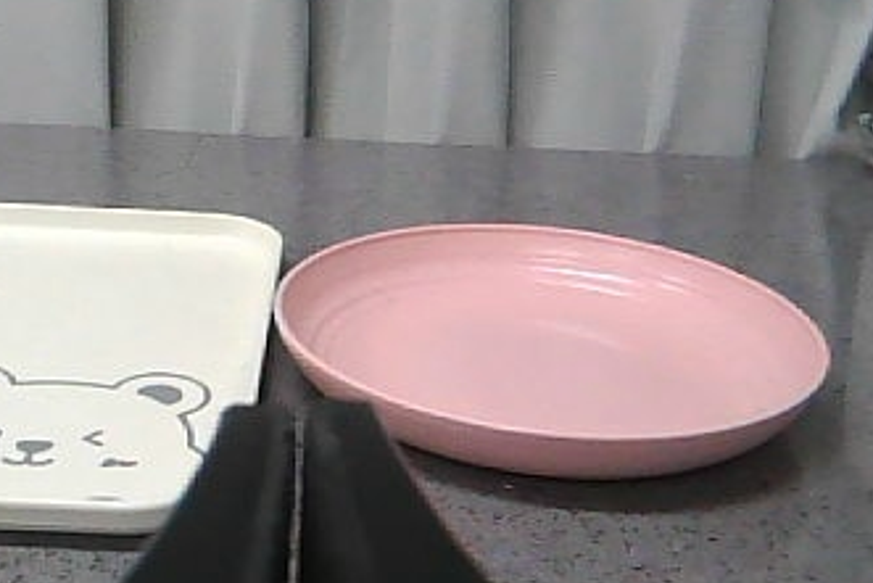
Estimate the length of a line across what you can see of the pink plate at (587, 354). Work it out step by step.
Real size ≈ 18.9 cm
Opposite edges: (279, 324), (822, 378)
Size in the image = sqrt((822 - 279)^2 + (378 - 324)^2) = 546 px
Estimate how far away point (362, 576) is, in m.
0.086
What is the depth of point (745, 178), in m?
0.787
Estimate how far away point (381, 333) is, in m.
0.513
